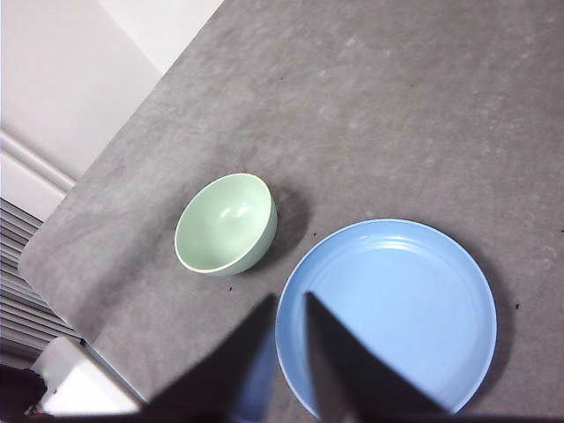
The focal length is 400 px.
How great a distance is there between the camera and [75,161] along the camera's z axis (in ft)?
4.335

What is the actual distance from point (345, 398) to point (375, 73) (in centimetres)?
55.4

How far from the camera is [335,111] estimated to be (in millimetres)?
559

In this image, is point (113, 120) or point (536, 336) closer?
point (536, 336)

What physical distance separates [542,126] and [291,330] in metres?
0.330

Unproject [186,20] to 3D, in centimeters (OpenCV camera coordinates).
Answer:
(-27.1, -50.1, 105.4)

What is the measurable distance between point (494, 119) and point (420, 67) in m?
0.138

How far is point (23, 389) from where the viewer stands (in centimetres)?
49.0

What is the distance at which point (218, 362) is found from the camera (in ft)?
0.268

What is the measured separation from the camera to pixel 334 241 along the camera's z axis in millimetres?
424

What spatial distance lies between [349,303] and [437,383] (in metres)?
0.104

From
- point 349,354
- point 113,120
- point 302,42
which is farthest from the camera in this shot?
point 113,120

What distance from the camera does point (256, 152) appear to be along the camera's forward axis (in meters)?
0.590

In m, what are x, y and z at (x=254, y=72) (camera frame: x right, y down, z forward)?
(-0.061, -0.243, 0.703)

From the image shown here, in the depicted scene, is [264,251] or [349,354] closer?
[349,354]

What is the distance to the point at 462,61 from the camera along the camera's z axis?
50.4 cm

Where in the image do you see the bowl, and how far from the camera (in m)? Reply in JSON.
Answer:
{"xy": [225, 224], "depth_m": 0.534}

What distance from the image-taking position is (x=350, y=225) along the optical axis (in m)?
0.448
